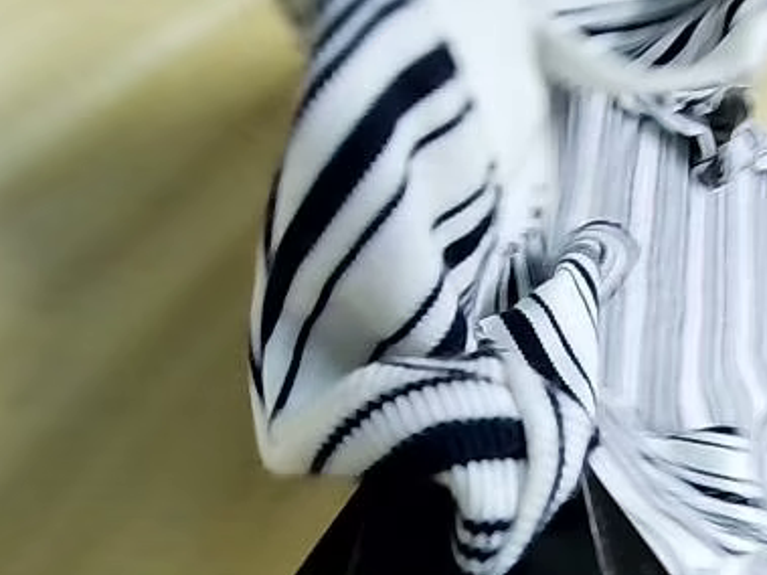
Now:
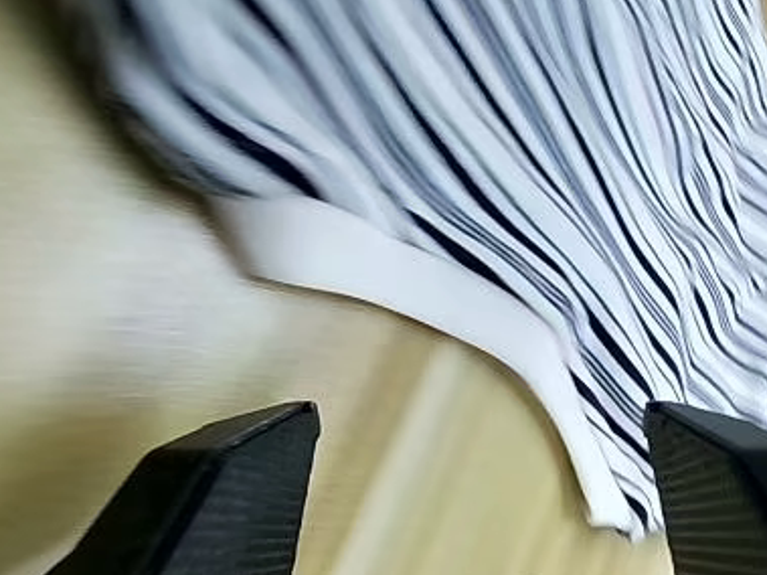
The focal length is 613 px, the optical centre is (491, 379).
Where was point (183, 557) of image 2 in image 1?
on the gripper
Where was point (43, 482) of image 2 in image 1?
out of view
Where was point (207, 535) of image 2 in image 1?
on the gripper
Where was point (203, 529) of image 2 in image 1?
on the gripper
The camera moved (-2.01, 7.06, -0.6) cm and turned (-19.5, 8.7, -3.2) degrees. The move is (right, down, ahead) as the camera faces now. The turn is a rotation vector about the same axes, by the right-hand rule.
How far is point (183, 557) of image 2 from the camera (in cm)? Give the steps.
Same point in image 1: it moves with the camera, so can't triangulate
Depth ~ 6.2 cm
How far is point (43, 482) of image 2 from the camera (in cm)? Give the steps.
Same point in image 1: out of view, so can't triangulate
Depth ~ 9.2 cm
